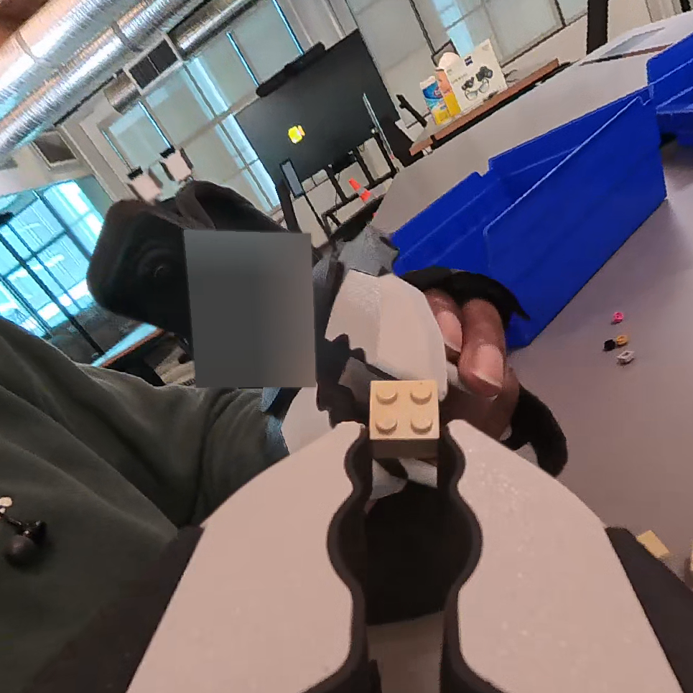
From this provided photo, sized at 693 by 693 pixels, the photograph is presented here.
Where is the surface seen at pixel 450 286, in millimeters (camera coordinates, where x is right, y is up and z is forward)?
(40, 20, 216)

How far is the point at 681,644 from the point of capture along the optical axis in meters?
0.06

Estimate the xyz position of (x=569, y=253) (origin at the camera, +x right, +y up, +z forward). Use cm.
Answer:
(19.3, 7.5, 50.2)

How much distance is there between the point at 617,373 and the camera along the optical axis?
364mm

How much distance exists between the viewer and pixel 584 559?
0.08 meters

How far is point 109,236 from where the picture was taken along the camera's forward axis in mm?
245

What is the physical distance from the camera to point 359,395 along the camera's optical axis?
24.0cm

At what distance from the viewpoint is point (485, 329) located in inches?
7.87

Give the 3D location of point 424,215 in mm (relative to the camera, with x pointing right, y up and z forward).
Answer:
(93, 138, 685)

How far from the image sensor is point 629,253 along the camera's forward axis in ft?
1.73

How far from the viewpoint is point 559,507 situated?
0.09m

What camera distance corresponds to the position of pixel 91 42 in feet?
19.37
